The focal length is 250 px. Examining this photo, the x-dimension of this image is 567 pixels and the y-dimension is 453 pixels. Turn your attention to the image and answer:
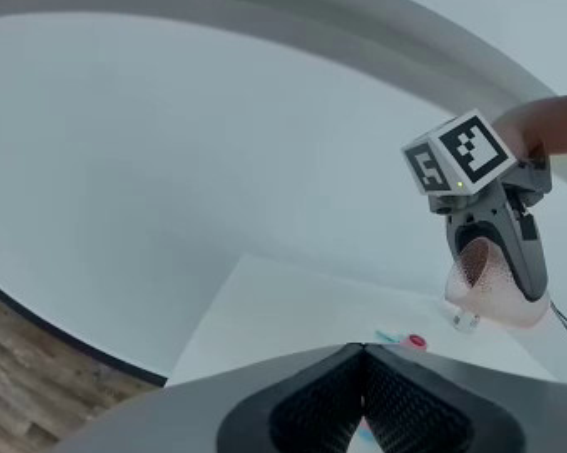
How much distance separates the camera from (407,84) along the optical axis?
58.8 cm

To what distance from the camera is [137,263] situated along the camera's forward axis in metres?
0.85

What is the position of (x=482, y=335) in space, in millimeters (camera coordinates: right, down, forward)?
(512, 307, 505)

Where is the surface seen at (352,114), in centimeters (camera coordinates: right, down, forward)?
(17.4, -30.9, 63.5)

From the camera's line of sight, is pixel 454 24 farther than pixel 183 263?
No

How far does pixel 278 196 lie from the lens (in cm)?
72.0

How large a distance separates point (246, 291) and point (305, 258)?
0.850 feet

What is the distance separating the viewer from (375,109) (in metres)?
0.62

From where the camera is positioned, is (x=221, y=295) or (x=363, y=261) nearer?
(x=221, y=295)

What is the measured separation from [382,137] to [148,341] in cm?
110.2

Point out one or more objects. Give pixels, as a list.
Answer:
- cup [489, 281]

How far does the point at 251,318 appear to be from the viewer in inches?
18.30

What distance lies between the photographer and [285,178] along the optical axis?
2.311ft

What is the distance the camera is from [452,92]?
56.9cm

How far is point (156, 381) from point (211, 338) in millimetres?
947

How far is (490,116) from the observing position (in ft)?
1.84

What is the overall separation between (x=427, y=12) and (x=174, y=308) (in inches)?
45.04
